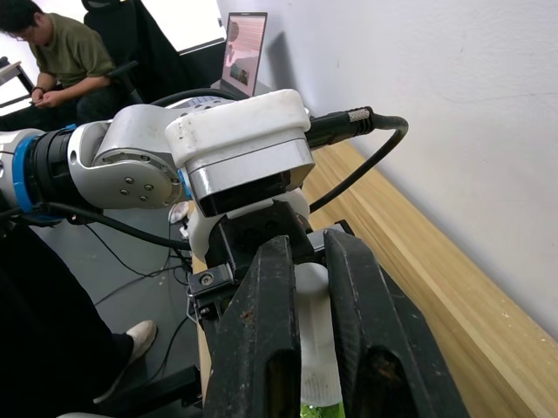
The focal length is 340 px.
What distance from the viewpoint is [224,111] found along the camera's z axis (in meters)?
0.107

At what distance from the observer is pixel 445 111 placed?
35.2 centimetres

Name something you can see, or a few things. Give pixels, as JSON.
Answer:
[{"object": "person", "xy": [52, 57]}]

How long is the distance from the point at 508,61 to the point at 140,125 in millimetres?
270

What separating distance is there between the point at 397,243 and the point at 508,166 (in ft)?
0.474

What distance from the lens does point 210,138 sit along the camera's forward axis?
0.341ft

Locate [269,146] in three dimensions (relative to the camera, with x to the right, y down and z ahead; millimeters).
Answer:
(-3, -19, 106)

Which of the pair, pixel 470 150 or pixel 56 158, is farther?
pixel 470 150

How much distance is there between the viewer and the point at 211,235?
0.156 m

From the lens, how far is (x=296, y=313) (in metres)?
0.066

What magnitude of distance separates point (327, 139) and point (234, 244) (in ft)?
0.200

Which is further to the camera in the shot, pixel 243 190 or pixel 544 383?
pixel 544 383

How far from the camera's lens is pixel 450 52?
317mm

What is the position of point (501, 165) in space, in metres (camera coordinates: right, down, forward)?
(0.197, -0.038, 0.301)

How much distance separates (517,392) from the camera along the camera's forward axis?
256 mm

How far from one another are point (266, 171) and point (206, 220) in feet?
0.196

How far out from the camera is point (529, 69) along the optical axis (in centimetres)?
24.3

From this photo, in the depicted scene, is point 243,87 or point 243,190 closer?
point 243,190
